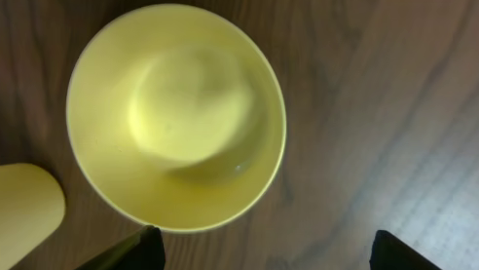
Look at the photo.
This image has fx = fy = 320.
<question>Should a rope on the cup be pulled rightwards to centre it in the frame?</question>
<answer>yes</answer>
<question>Which half of the photo should I crop off to remove the cup, right or left?</question>
<answer>left</answer>
